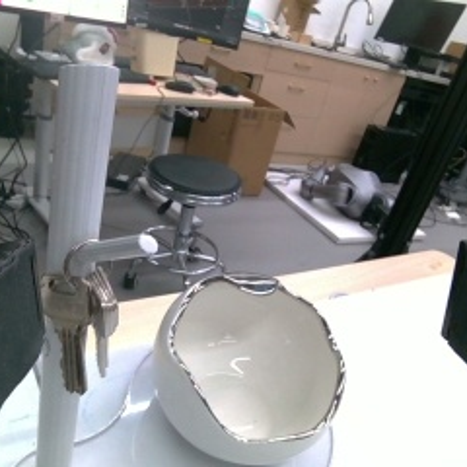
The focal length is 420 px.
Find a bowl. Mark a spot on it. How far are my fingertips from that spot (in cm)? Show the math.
Where the fingertips would meet: pixel (236, 261), depth ≈ 11.4 cm
Bowl: pixel (250, 376), depth ≈ 34.4 cm
Ahead = object depth - fingertip depth = 34.4 - 11.4 = 23.0 cm
Right of the fingertips ≈ 3.1 cm
Down from the fingertips ≈ 10.9 cm
Total distance = √(ahead² + right² + down²) = √(23.0² + 3.1² + 10.9²) = 25.6 cm
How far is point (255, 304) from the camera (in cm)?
33.4
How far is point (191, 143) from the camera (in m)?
2.688
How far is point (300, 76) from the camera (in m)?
2.855
